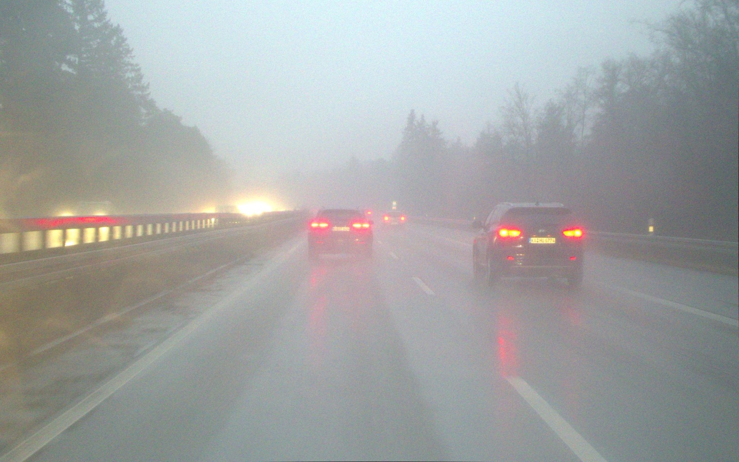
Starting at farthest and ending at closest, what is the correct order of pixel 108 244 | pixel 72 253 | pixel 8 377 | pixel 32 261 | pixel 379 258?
pixel 379 258 → pixel 108 244 → pixel 72 253 → pixel 32 261 → pixel 8 377

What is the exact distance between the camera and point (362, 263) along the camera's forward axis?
120 feet

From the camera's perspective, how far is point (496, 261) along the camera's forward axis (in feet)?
80.3

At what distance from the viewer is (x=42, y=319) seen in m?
15.3

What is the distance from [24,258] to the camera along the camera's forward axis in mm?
17017

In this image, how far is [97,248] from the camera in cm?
2122

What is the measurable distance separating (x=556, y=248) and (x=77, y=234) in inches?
357

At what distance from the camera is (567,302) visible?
80.0 ft

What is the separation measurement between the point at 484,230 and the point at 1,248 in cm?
1077

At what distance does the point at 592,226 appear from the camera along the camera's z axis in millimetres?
24344

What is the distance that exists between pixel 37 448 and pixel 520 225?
55.1ft

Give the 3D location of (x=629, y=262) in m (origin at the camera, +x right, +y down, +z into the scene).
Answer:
(4.85, 0.67, 24.37)

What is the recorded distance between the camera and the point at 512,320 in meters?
24.4

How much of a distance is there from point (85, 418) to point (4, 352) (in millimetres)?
2426

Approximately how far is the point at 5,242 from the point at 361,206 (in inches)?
827

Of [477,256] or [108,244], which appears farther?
[477,256]

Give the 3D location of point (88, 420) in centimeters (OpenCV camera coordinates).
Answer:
(-203, 140, 960)

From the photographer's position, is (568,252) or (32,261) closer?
(32,261)

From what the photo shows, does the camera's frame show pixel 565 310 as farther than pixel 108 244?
Yes

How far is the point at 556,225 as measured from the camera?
24.4m

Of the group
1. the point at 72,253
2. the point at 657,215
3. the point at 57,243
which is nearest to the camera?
the point at 57,243

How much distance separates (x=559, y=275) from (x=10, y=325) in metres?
13.0

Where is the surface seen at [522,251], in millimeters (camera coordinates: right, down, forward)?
(2887, 474, 24422)
